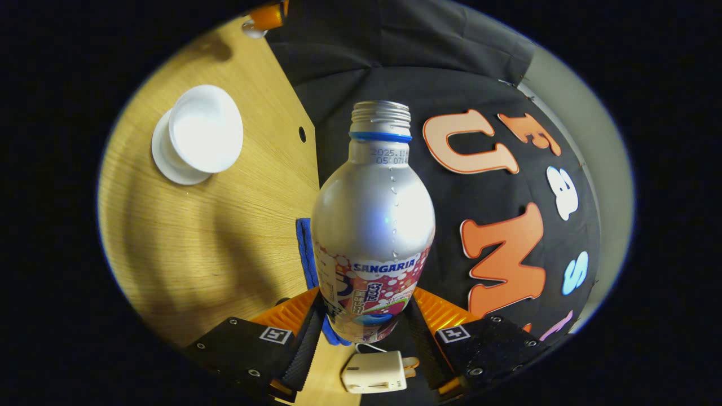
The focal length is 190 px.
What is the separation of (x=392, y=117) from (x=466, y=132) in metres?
0.542

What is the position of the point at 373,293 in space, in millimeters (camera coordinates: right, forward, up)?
(5, 77, -47)

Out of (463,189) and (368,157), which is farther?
(463,189)

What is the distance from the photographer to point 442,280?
38.2 cm

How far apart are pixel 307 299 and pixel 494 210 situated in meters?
0.481

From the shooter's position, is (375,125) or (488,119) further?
(488,119)

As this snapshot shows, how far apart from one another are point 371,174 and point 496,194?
0.485 metres

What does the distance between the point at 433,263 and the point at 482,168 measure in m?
0.326

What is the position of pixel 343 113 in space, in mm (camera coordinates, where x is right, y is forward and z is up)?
(-63, 497, 340)

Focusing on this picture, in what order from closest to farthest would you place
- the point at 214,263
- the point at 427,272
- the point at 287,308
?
the point at 287,308, the point at 214,263, the point at 427,272

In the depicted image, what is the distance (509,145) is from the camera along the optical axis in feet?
1.370

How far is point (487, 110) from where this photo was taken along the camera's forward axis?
1.430 feet

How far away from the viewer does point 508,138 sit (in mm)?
421

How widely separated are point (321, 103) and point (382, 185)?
1.947ft

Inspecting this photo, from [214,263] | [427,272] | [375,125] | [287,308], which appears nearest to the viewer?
[375,125]

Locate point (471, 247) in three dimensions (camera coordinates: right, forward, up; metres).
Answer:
(0.270, 0.379, -0.112)

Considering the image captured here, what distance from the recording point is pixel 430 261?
0.402 m

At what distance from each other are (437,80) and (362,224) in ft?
2.111

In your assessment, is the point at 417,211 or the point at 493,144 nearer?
the point at 417,211

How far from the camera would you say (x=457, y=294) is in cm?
36.1

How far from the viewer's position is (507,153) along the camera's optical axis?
412 millimetres

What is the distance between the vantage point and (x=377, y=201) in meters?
0.067

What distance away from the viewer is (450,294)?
1.200 feet
